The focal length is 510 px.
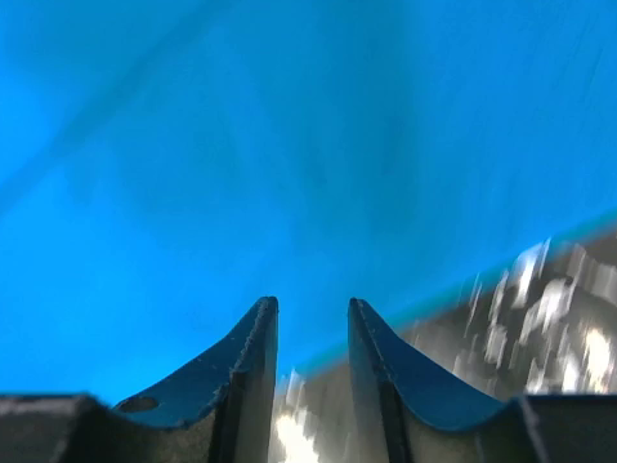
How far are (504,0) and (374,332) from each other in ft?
0.33

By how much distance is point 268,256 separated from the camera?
0.17m

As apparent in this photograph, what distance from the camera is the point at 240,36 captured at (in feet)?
0.47

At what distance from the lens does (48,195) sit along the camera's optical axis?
16.3 cm

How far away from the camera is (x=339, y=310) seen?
0.18 metres

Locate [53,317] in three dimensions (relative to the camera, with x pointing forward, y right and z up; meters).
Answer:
(0.182, -0.092, -0.031)

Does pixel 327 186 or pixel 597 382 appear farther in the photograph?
pixel 597 382

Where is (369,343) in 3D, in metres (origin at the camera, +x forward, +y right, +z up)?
(0.105, 0.013, -0.023)

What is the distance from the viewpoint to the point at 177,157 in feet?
0.52

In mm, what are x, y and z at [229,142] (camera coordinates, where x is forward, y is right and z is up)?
(156, -24, 27)

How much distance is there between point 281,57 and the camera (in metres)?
0.15

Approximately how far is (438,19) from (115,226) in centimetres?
11.9

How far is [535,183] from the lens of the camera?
164mm

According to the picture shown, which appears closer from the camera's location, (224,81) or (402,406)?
(402,406)

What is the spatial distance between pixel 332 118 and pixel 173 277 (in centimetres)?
7.8

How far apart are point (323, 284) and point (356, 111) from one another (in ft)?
0.20

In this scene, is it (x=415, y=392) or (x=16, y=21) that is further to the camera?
(x=16, y=21)

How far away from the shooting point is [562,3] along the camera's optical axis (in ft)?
0.46

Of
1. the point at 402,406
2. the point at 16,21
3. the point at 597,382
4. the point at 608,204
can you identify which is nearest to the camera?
the point at 402,406

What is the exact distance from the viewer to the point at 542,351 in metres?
0.20

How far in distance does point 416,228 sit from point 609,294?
8.1 centimetres

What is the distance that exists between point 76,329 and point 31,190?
0.178 ft

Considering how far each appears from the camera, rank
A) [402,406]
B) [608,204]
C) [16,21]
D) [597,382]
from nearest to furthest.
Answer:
[402,406], [16,21], [608,204], [597,382]
